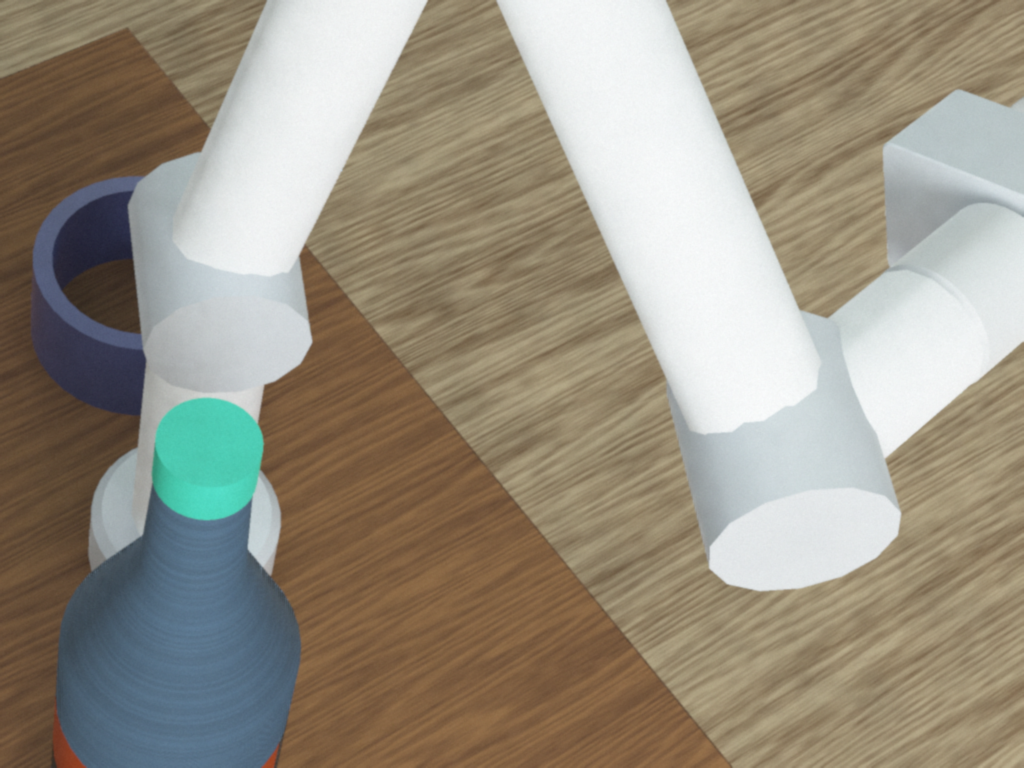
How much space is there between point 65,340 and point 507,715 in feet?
0.78

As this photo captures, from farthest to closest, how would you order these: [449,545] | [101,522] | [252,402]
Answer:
1. [449,545]
2. [101,522]
3. [252,402]

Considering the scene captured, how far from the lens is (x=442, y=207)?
7.230ft

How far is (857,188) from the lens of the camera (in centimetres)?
230.6

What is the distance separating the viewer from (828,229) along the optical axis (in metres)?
2.27

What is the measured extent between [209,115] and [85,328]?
1.23 meters

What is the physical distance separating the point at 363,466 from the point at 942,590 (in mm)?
1103

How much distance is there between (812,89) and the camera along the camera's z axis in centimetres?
237.0

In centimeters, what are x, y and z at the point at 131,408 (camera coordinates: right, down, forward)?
(-16.1, 1.0, 104.2)

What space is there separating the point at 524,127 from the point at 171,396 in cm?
141.6

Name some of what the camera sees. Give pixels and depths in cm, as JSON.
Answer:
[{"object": "bottle", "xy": [182, 619], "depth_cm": 73.1}]

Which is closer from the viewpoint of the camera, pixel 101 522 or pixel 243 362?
pixel 243 362

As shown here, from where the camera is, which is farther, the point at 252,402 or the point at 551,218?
the point at 551,218

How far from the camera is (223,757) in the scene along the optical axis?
2.521 ft

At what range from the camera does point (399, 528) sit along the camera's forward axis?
103.8 centimetres

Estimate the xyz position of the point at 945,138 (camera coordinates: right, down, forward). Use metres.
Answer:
(0.141, -0.080, 0.801)

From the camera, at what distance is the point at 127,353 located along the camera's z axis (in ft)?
3.32

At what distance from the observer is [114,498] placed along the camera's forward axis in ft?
3.22
